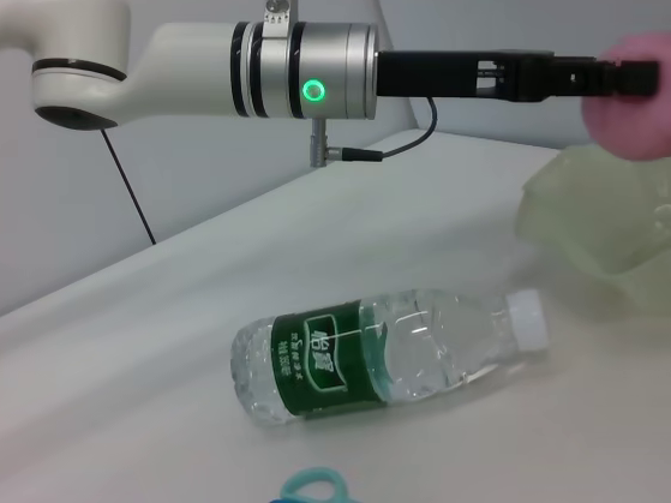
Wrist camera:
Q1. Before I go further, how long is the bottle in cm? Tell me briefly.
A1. Roughly 17.6 centimetres at its longest.

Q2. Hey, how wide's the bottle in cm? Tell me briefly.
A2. 6.0 centimetres wide.

